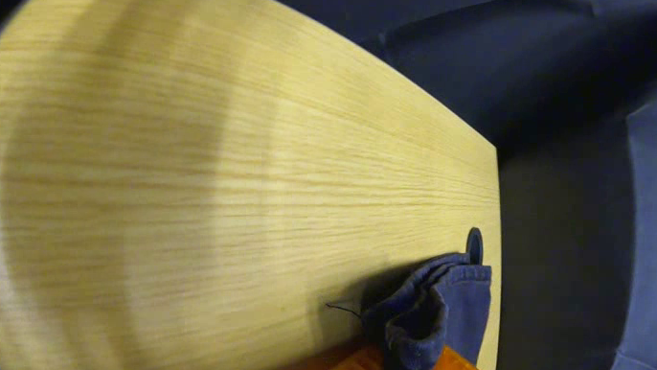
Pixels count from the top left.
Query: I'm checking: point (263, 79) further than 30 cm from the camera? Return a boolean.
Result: false
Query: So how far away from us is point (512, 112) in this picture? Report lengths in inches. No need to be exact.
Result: 14 in
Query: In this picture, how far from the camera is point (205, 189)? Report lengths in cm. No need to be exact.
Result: 10 cm
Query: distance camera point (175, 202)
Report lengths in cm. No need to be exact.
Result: 10 cm
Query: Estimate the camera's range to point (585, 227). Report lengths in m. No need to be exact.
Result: 0.26 m
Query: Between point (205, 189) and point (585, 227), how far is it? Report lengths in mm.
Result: 381 mm
